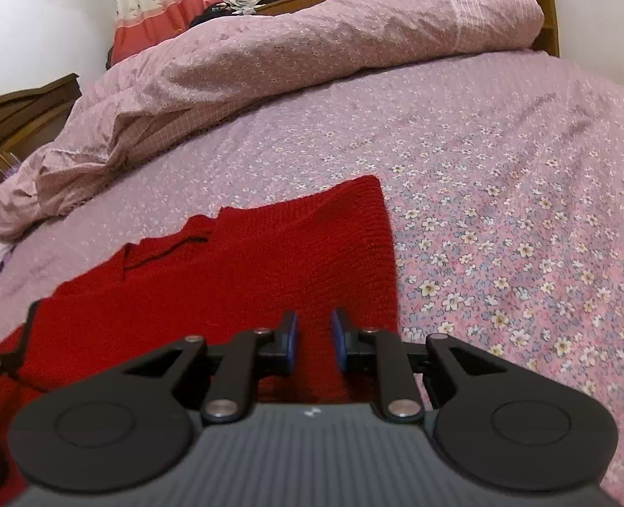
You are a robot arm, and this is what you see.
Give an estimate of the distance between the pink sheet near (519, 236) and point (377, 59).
20 inches
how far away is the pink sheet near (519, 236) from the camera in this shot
7 inches
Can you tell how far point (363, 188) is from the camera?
9 inches
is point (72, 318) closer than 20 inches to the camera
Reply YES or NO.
YES
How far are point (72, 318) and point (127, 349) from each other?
5 inches
